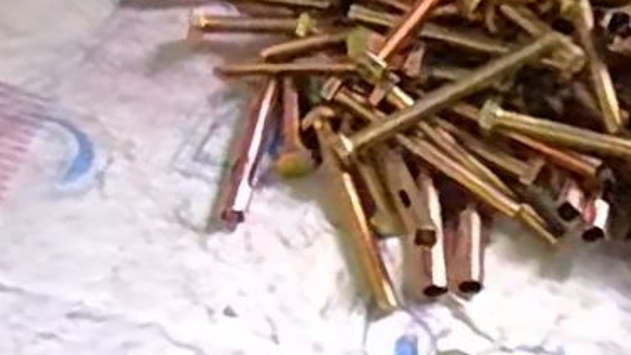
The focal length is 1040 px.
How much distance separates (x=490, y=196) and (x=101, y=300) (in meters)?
0.177

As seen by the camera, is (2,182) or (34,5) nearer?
(2,182)

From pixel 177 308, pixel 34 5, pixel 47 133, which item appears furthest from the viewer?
pixel 34 5

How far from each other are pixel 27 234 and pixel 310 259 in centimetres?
12.9

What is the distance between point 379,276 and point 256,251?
0.055m

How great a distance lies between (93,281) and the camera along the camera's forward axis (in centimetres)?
44.8

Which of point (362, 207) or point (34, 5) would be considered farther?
point (34, 5)

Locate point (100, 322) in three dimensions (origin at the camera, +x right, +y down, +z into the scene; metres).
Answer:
(-0.091, 0.062, 0.434)

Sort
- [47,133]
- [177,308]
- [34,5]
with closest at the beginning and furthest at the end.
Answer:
[177,308], [47,133], [34,5]

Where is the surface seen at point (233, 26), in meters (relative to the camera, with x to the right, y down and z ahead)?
(-0.041, -0.076, 0.517)

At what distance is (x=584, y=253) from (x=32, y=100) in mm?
271

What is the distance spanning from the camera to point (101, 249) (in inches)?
18.11

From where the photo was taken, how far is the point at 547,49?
465 mm

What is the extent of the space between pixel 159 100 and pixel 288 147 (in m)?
0.076

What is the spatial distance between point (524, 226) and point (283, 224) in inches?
4.19

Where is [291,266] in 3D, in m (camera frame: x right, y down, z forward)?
(-0.010, 0.039, 0.457)

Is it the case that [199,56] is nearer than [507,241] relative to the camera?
No

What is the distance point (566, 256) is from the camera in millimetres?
461

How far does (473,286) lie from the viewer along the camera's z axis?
17.64 inches

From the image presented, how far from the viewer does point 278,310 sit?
442mm

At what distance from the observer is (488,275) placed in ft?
1.482

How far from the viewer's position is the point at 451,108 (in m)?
0.480

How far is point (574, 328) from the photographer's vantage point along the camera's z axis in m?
0.440
